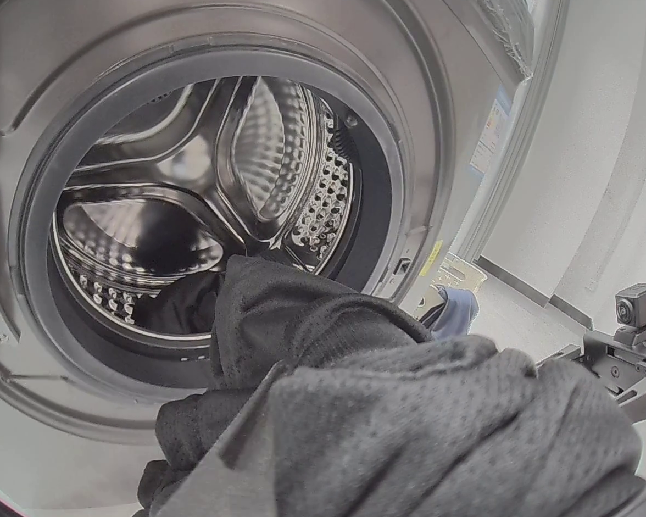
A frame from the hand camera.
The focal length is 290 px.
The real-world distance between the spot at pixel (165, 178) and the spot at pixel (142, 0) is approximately 337 mm.
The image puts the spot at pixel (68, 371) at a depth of 161 mm.
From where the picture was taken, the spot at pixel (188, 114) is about 346 mm away.
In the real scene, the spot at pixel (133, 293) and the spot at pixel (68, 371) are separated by 312 mm, point to point.
